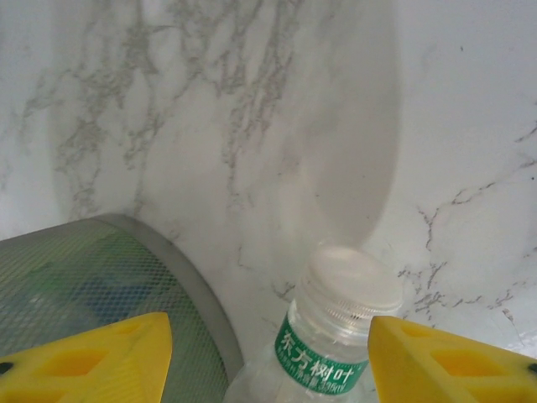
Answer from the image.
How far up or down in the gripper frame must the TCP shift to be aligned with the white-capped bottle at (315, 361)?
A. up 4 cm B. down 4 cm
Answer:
B
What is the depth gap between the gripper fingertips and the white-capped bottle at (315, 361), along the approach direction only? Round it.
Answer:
2 cm
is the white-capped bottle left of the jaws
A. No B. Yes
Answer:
A
